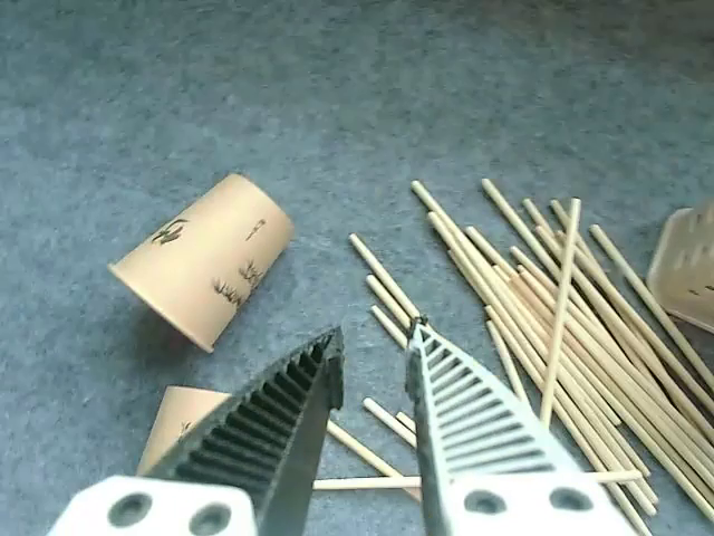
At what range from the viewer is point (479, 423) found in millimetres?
95

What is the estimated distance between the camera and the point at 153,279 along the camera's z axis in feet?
0.83

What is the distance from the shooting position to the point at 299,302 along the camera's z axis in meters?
0.32

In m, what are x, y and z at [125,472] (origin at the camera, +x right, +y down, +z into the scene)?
(-0.136, 0.121, 0.298)

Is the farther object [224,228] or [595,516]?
[224,228]

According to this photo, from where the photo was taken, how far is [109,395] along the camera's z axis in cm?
30.8

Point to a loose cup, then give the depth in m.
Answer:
[205, 258], 0.263 m

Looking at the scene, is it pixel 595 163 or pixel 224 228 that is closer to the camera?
pixel 224 228

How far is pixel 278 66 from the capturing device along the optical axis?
14.27 inches

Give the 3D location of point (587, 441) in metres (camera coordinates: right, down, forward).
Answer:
(0.134, 0.102, 0.295)

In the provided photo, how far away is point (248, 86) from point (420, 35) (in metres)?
0.13

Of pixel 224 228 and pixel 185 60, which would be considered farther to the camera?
pixel 185 60

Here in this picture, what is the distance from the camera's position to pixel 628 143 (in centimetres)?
34.5

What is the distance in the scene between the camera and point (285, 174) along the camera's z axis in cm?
34.2

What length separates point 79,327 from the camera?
12.53 inches

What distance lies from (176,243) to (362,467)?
6.50 inches

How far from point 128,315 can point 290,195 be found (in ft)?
0.42

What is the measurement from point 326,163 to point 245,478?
279mm
